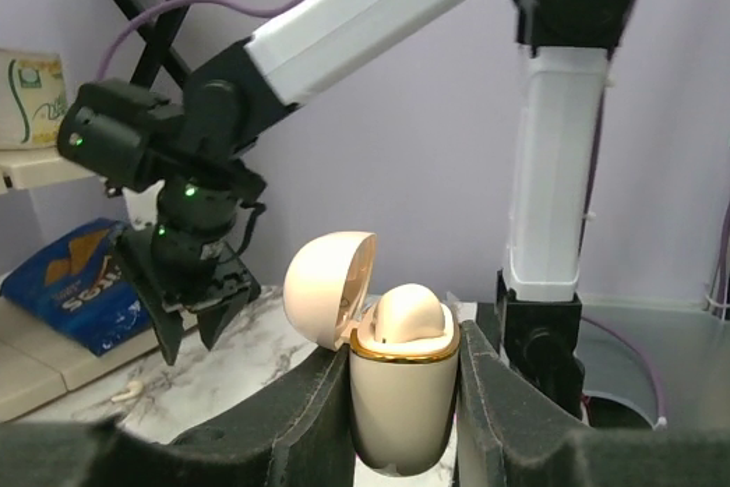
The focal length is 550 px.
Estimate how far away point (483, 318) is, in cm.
71.9
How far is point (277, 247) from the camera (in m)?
0.824
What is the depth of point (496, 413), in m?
0.084
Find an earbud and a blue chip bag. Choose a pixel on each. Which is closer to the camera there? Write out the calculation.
Earbud: at (408, 316), depth ≈ 11.5 cm
Blue chip bag: at (70, 286), depth ≈ 65.6 cm
Compare the depths: 11.5 < 65.6
Closer: earbud
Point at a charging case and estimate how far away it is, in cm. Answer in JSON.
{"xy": [402, 381], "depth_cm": 10.1}
